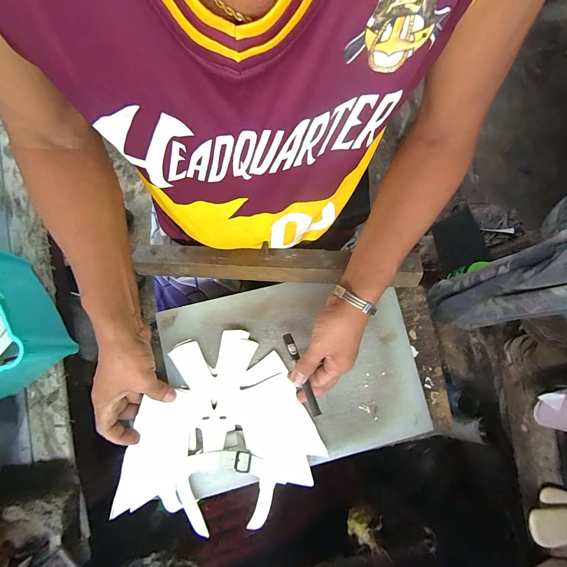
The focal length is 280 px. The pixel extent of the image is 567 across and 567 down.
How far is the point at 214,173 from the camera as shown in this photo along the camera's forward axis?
267 mm

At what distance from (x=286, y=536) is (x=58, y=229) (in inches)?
28.69

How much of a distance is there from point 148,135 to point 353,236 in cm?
38.4

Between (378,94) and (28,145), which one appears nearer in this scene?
(378,94)

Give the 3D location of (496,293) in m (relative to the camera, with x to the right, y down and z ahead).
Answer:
(0.324, 0.015, 0.421)

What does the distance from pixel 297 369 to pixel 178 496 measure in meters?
0.250

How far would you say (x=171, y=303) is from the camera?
1.564 feet

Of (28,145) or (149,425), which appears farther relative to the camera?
(149,425)

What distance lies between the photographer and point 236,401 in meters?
0.408

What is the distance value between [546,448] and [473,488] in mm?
327

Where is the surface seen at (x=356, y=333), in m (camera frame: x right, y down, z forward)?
(0.090, 0.062, 0.340)

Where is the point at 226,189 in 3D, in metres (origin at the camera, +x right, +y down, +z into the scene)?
(-0.061, -0.100, 0.293)

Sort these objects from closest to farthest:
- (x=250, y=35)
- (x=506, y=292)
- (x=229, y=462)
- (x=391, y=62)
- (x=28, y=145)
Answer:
(x=250, y=35), (x=391, y=62), (x=28, y=145), (x=229, y=462), (x=506, y=292)

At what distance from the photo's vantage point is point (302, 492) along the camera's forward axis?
0.658m

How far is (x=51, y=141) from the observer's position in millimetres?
294

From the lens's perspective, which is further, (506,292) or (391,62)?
(506,292)

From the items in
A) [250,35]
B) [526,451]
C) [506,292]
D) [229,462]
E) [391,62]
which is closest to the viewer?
[250,35]

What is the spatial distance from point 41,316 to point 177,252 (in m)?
0.282

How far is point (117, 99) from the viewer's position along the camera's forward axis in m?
0.206

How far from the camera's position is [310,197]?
320 mm

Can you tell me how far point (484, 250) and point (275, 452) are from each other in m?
0.734

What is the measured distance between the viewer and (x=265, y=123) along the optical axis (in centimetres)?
22.6

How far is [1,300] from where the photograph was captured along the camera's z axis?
42.2 cm
